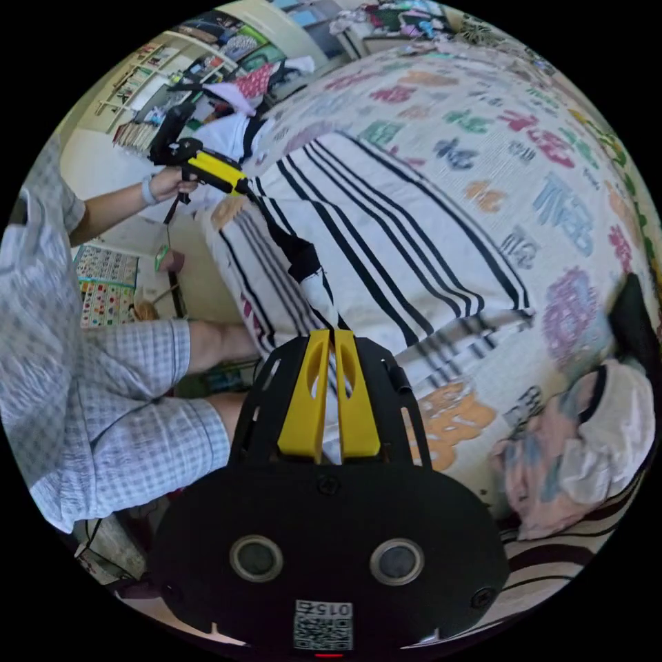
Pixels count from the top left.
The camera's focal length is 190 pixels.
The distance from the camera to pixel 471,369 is 201mm.
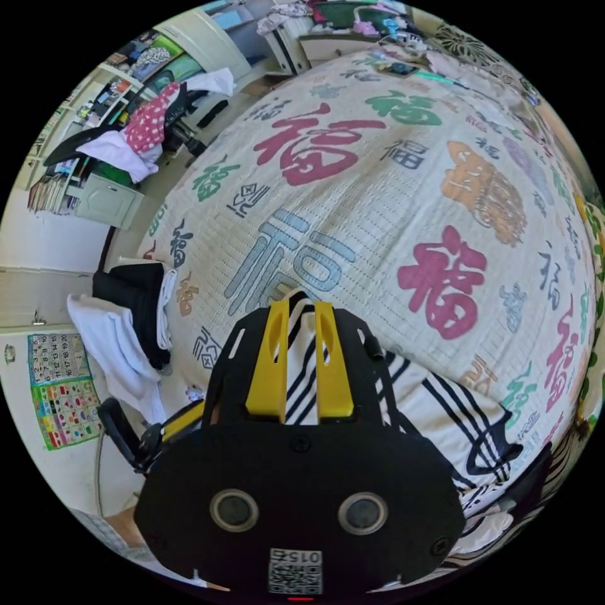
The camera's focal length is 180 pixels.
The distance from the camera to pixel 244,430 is 47mm.
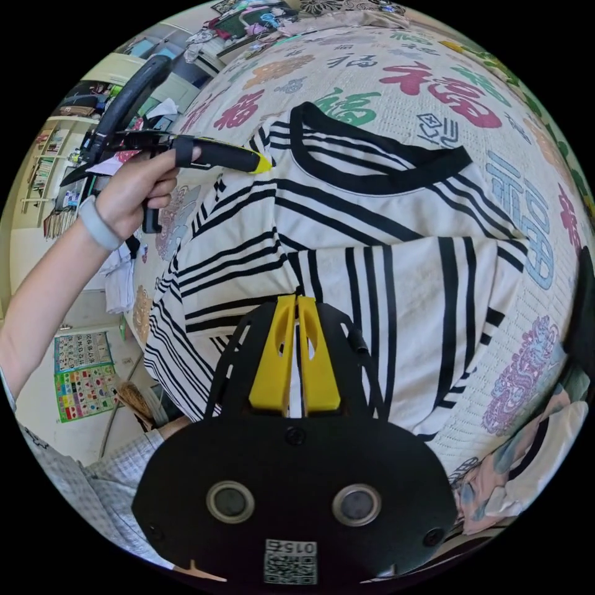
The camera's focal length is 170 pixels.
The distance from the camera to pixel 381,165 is 115mm.
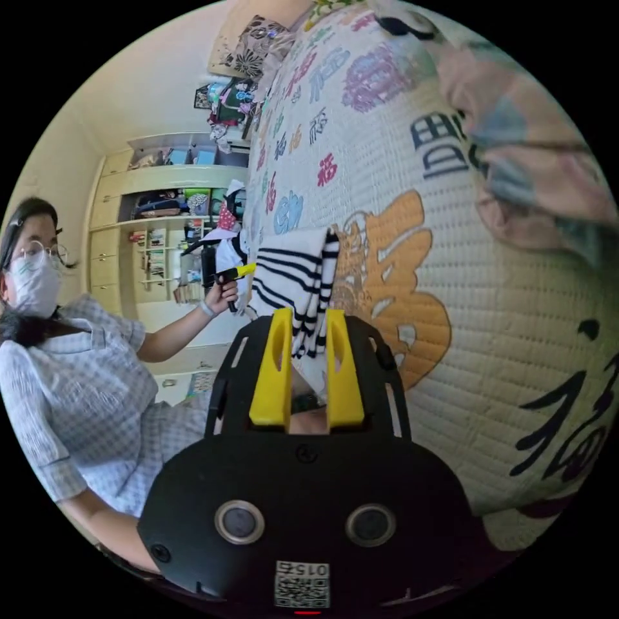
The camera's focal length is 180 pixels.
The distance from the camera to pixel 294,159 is 250mm.
